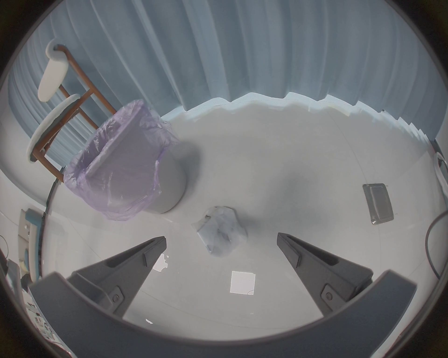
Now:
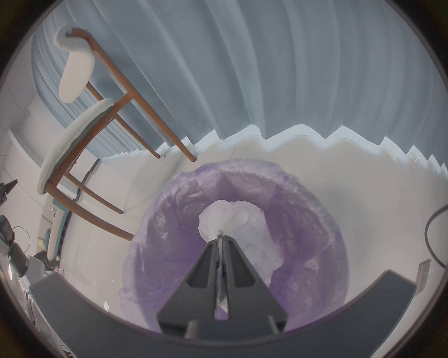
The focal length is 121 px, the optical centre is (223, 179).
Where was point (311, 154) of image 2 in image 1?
[219, 113]
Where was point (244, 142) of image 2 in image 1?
[175, 118]
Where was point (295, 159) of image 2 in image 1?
[206, 119]
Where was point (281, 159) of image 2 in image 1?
[197, 121]
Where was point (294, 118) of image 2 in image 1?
[207, 92]
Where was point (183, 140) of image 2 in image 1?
hidden
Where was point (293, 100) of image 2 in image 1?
[202, 79]
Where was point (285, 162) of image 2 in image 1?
[199, 122]
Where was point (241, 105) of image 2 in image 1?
[169, 90]
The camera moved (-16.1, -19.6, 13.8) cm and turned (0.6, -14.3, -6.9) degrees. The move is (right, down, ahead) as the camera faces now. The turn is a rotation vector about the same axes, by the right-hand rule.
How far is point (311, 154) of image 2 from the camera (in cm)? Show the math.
Same point in image 1: (219, 113)
Lens distortion: too large to triangulate
Estimated depth ≈ 35.0 cm
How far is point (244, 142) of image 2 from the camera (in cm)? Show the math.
Same point in image 1: (175, 118)
Lens distortion: too large to triangulate
Estimated depth ≈ 51.4 cm
